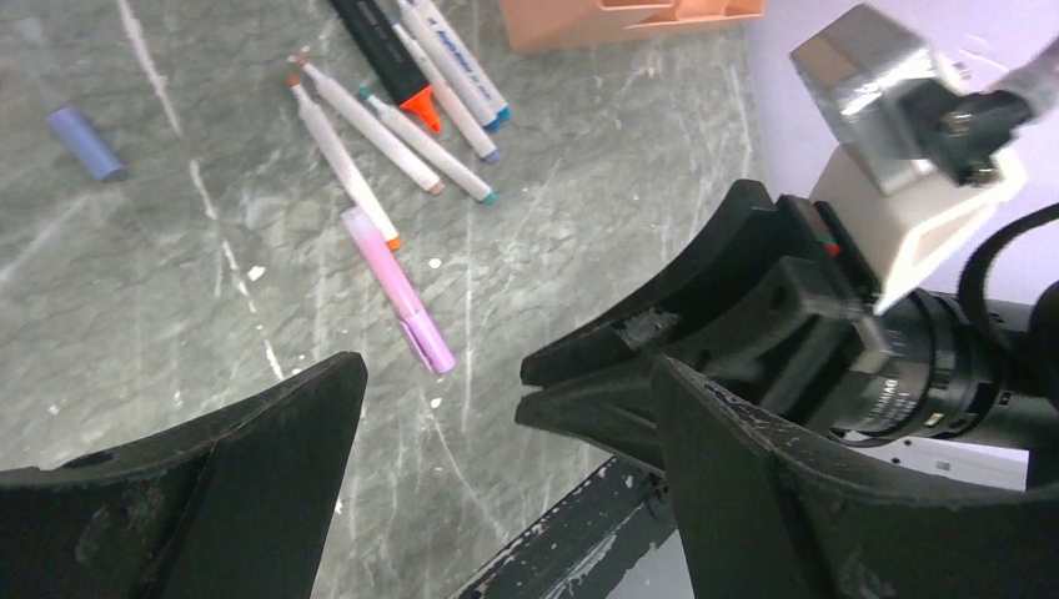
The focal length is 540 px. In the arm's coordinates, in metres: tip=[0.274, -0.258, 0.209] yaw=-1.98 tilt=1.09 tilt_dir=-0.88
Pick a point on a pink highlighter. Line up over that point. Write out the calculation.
Pink highlighter: pixel (417, 325)
Going straight down, the gripper lands at: (283, 338)
Offset right in the picture ≈ 0.082 m
Offset up in the picture ≈ 0.007 m
Picture right, in the arm's axes = (cos(yaw), sin(yaw)) = (cos(-1.98), sin(-1.98)) = (-0.398, -0.917)
Picture up, in the arm's axes = (-sin(yaw), cos(yaw)) = (0.917, -0.398)
Move = offset right × picture right + offset up × picture up = 0.082 × (-0.398, -0.917) + 0.007 × (0.917, -0.398) = (-0.026, -0.078) m
Target = tip + move = (0.274, -0.258) + (-0.026, -0.078) = (0.248, -0.336) m
Distance to move = √((-0.026)² + (-0.078)²) = 0.082 m
Already lined up (within 0.02 m)? 0.082 ≥ 0.02, so no
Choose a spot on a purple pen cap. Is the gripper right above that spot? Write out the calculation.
Purple pen cap: pixel (68, 124)
Going straight down, the gripper lands at: (283, 338)
Offset right in the picture ≈ -0.096 m
Offset up in the picture ≈ 0.096 m
Picture right, in the arm's axes = (cos(yaw), sin(yaw)) = (cos(-1.98), sin(-1.98)) = (-0.398, -0.917)
Picture up, in the arm's axes = (-sin(yaw), cos(yaw)) = (0.917, -0.398)
Move = offset right × picture right + offset up × picture up = -0.096 × (-0.398, -0.917) + 0.096 × (0.917, -0.398) = (0.126, 0.050) m
Target = tip + move = (0.274, -0.258) + (0.126, 0.050) = (0.400, -0.208) m
Distance to move = √(0.126² + 0.050²) = 0.136 m
Lined up (within 0.02 m)? 0.136 ≥ 0.02, so no
